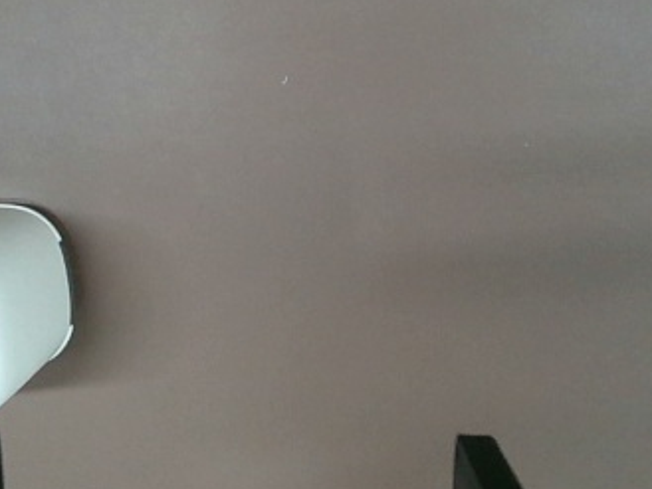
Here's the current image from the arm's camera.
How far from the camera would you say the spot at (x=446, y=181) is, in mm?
The photo places the spot at (x=446, y=181) at a depth of 617 mm.

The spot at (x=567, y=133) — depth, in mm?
Measured from the camera, the spot at (x=567, y=133) is 613 mm away.

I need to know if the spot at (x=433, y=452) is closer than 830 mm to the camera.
yes

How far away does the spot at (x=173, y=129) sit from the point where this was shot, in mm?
The photo places the spot at (x=173, y=129) at a depth of 602 mm.

